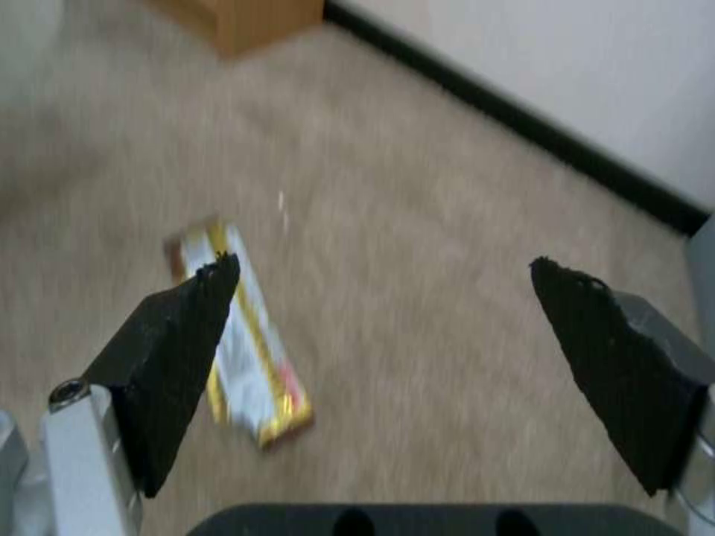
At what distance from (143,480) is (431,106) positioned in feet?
2.447

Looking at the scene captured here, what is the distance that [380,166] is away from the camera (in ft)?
1.862

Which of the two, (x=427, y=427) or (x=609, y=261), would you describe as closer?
(x=427, y=427)

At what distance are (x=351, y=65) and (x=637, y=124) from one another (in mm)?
548

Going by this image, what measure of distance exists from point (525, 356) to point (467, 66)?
51.6 cm

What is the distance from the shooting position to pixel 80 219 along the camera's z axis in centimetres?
37.8

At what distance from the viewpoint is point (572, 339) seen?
0.108 metres

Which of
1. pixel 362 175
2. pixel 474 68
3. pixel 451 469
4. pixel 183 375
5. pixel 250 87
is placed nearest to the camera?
pixel 183 375

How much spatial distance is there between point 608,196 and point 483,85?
29.5 centimetres

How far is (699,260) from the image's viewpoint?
594 mm

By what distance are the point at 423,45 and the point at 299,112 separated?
0.339 metres

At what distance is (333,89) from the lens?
676 mm

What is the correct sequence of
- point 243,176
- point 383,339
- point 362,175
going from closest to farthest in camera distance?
point 383,339, point 243,176, point 362,175

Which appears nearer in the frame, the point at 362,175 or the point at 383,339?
the point at 383,339

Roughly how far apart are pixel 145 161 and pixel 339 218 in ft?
0.820

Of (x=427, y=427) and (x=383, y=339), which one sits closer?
(x=427, y=427)

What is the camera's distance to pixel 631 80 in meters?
0.630

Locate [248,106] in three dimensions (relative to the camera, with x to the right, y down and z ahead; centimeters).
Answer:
(-17.4, -19.6, 57.5)

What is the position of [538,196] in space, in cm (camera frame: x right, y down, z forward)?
(32.0, -9.5, 63.2)

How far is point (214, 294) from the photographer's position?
103 mm

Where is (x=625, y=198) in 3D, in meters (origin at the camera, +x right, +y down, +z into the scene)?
(0.524, -0.104, 0.698)

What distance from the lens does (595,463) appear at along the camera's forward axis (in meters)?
0.359

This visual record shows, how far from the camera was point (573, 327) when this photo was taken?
0.107m
